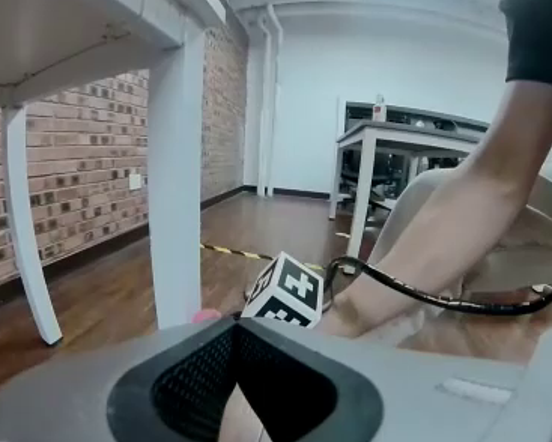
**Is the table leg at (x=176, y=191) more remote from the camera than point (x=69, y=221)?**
no

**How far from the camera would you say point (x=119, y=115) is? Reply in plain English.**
The distance between the lens and point (x=119, y=115) is 3.2 feet.

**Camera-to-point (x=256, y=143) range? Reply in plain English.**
Point (x=256, y=143) is at a depth of 10.3 feet.

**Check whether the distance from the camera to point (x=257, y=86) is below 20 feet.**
yes

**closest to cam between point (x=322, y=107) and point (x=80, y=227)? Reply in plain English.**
Out of point (x=322, y=107) and point (x=80, y=227), closest to the camera is point (x=80, y=227).

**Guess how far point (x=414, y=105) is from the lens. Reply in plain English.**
The distance from the camera to point (x=414, y=105) is 8.6 feet.

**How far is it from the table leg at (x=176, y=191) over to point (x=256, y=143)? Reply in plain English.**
The estimated distance from point (x=256, y=143) to the table leg at (x=176, y=191) is 10.1 feet.

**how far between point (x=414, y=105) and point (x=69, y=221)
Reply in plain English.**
Measured in 3D, the distance from point (x=414, y=105) to point (x=69, y=221) is 12.0 feet.

